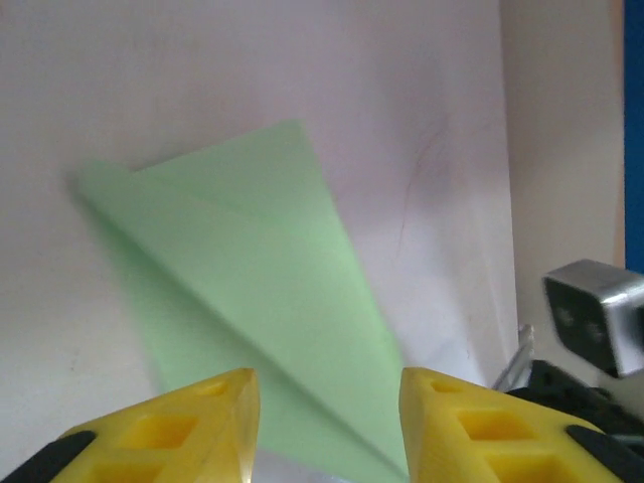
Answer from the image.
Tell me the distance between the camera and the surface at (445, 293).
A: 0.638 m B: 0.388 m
B
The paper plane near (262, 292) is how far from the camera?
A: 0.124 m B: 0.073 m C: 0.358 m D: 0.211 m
D
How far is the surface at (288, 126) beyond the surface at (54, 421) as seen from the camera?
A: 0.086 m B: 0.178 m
A
